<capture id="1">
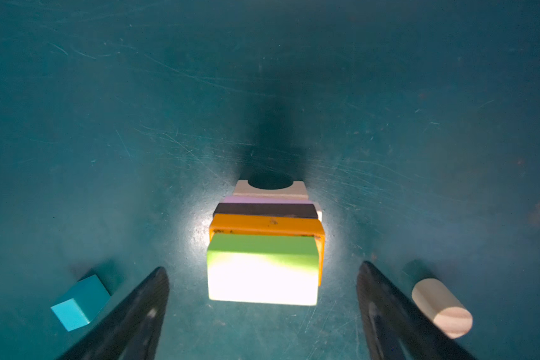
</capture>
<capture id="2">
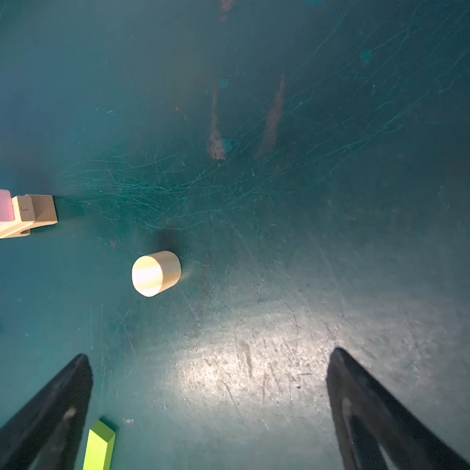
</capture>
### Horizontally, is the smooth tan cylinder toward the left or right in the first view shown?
Right

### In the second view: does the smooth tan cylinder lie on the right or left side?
Left

